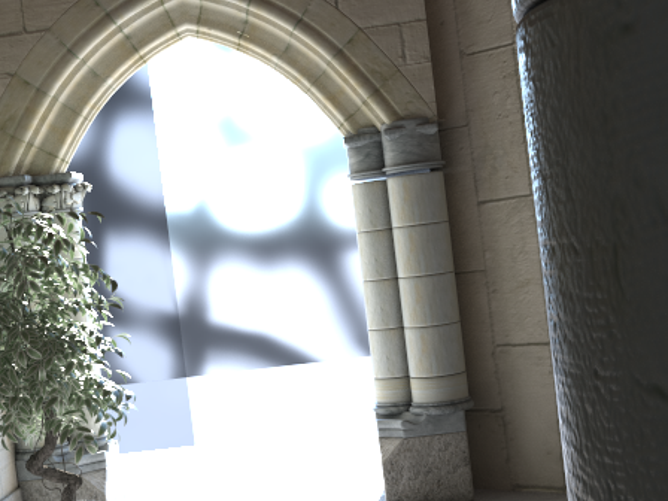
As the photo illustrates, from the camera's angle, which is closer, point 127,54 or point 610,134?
point 610,134

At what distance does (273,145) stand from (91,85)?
1.88 metres

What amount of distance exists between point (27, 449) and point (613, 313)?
19.2 feet

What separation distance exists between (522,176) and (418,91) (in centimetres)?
61

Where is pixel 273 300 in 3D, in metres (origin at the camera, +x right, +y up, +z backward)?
(-0.36, -0.30, -7.93)

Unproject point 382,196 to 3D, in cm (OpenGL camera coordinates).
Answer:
(22, 25, -619)

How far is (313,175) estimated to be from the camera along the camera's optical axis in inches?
312

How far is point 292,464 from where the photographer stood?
25.3ft

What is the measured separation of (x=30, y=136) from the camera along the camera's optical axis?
6126 mm

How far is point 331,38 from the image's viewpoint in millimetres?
6057

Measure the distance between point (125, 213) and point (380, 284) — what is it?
7.57 feet

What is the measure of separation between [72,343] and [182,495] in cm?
244

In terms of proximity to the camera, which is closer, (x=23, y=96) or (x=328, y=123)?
(x=23, y=96)

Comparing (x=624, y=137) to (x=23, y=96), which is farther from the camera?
(x=23, y=96)

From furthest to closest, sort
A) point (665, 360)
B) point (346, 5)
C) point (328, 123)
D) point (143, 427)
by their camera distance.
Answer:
point (143, 427) → point (328, 123) → point (346, 5) → point (665, 360)

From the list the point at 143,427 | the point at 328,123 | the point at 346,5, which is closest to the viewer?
the point at 346,5

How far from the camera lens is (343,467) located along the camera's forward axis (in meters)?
7.40

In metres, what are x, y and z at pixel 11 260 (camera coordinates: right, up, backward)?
(-1.22, -0.04, -4.94)

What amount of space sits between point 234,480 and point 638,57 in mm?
7095

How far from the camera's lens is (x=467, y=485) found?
6.02 meters

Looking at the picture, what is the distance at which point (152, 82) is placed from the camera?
312 inches

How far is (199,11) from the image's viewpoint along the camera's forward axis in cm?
622

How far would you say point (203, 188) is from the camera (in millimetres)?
7930
